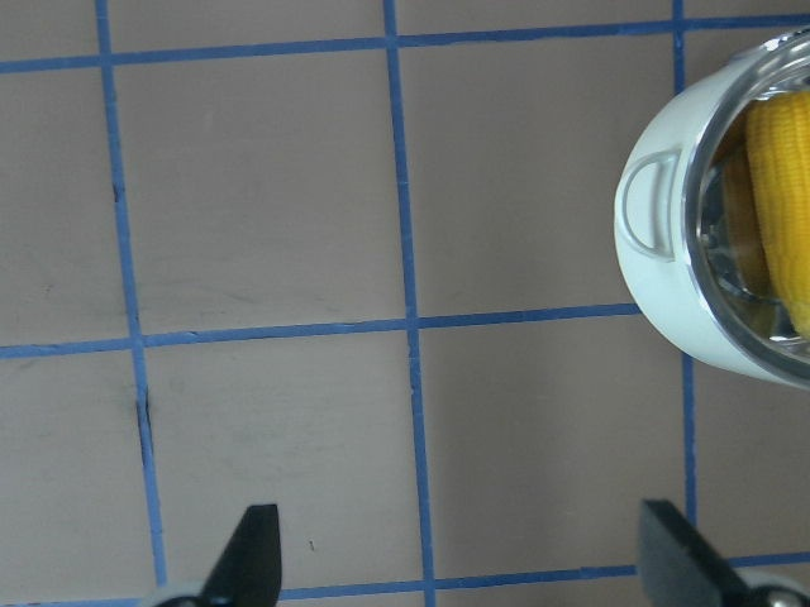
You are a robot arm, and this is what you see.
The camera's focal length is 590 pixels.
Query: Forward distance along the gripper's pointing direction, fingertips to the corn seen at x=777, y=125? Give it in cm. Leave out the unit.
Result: 27
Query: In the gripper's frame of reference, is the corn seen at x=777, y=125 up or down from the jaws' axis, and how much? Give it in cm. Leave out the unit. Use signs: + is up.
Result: 16
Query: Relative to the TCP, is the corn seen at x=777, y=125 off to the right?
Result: yes
